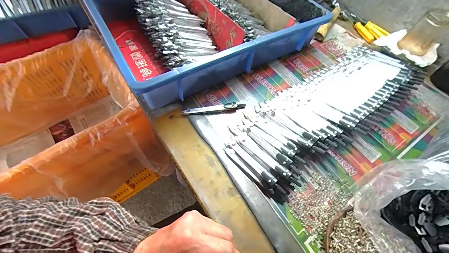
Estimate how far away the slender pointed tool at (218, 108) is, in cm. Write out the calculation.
Edge pixels: (183, 113), (245, 104)
Physical size across the line of sight: about 11.4 cm
Size in pixels = sqrt((245 - 183)^2 + (113 - 104)^2) = 63 px
Focal length: about 200 px
Distance = focal length * physical size / size in pixels = 200 * 11.4 / 63 = 36.2 cm
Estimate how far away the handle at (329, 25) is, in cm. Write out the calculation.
Edge pixels: (339, 6), (317, 40)
Physical size across the line of sight: about 10.5 cm
Size in pixels = sqrt((339 - 317)^2 + (40 - 6)^2) = 40 px
Distance = focal length * physical size / size in pixels = 200 * 10.5 / 40 = 52.5 cm
